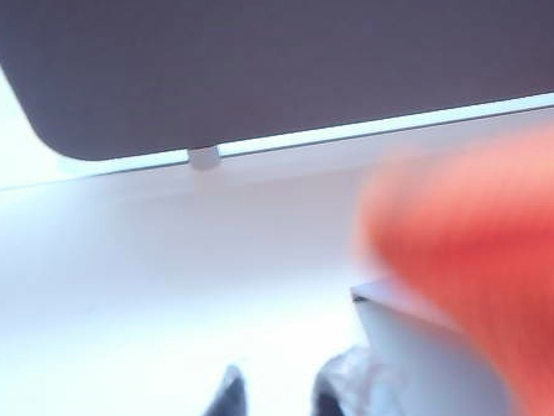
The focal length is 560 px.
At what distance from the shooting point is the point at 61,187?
0.43 metres

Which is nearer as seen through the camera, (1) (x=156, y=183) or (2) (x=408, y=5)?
(2) (x=408, y=5)

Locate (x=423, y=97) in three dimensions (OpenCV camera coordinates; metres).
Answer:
(0.109, -0.082, 0.406)

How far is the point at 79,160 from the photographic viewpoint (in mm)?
408

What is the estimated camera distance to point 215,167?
1.399ft

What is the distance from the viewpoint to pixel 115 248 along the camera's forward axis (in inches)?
15.01

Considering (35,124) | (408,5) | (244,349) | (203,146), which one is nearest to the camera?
(244,349)

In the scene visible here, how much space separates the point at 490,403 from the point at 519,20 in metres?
0.25

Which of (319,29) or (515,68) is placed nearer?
(319,29)

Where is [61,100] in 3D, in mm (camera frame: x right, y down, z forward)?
(-135, -68, 368)

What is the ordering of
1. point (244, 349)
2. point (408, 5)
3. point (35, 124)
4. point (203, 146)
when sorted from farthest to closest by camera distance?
point (203, 146), point (35, 124), point (408, 5), point (244, 349)

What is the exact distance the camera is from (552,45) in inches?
15.13

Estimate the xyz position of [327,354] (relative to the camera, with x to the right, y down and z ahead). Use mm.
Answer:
(28, 80, 311)

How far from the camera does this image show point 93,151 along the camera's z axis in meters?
0.40

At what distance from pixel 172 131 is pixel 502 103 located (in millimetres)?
259

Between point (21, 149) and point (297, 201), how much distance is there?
22.8cm

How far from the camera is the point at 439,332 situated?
0.986 feet

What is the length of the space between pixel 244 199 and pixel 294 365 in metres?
0.13

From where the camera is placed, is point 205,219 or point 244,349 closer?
point 244,349

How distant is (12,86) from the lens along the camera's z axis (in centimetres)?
35.6

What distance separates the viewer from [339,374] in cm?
30.1

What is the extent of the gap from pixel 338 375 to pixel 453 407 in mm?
62

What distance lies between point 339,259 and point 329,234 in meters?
0.02
